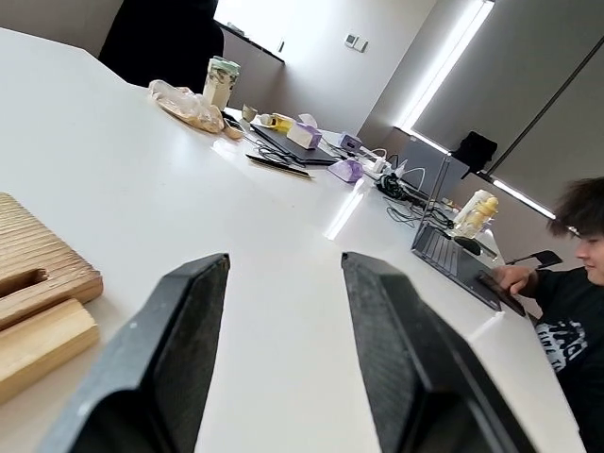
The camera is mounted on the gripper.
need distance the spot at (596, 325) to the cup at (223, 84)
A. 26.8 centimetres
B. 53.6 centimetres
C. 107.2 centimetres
C. 107.2 centimetres
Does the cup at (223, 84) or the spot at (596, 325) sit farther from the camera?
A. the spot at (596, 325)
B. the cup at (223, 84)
B. the cup at (223, 84)
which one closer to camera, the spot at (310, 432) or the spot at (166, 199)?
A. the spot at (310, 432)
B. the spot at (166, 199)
A. the spot at (310, 432)
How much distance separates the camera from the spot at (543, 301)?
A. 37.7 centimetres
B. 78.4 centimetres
B. 78.4 centimetres
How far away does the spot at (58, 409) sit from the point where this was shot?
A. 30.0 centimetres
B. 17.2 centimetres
B. 17.2 centimetres
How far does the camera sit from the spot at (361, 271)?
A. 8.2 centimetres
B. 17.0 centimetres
A. 8.2 centimetres
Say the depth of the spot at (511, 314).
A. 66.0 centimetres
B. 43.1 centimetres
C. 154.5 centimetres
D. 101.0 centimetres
A. 66.0 centimetres
